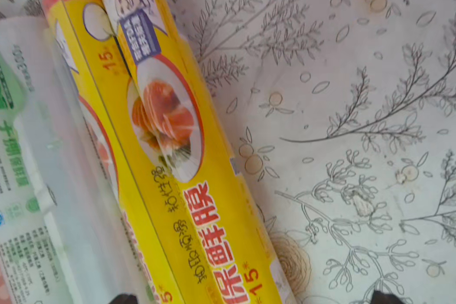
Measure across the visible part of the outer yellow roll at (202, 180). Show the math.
Actual size: about 3.3 cm
Endpoints: (180, 190), (233, 168)
Apparent size = sqrt((233 - 180)^2 + (190 - 168)^2) = 57 px
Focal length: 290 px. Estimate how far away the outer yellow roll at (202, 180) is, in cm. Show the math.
Depth = focal length * actual size / apparent size = 290 * 3.3 / 57 = 16.8 cm
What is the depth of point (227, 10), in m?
0.20
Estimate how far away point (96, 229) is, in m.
0.18
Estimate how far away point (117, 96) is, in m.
0.18
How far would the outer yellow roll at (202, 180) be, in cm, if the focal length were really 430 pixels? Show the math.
Depth = focal length * actual size / apparent size = 430 * 3.3 / 57 = 24.9 cm
